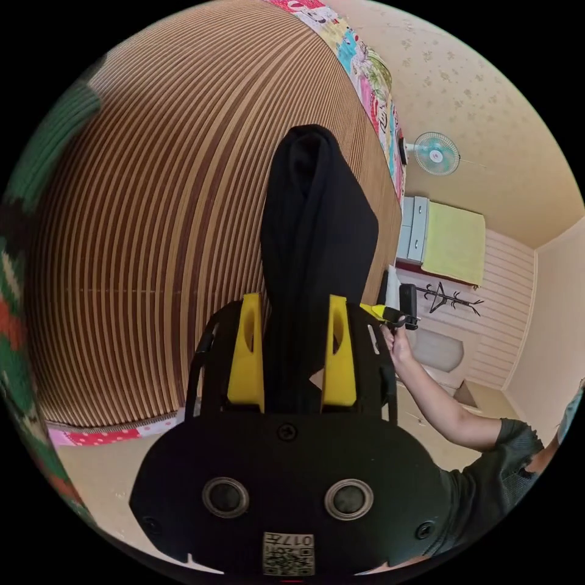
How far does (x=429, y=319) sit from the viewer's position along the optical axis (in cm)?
204.1

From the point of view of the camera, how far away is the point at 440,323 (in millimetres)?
1938

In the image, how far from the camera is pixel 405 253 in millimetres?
1856

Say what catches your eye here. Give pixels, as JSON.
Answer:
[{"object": "black pants", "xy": [311, 213]}, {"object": "yellow cloth", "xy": [448, 244]}, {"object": "fan", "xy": [434, 153]}, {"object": "striped bamboo mat", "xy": [152, 213]}, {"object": "colourful sheet", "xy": [365, 74]}, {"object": "green knit garment", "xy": [11, 323]}]

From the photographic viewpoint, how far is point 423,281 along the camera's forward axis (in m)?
1.994

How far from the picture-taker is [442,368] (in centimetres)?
187.2
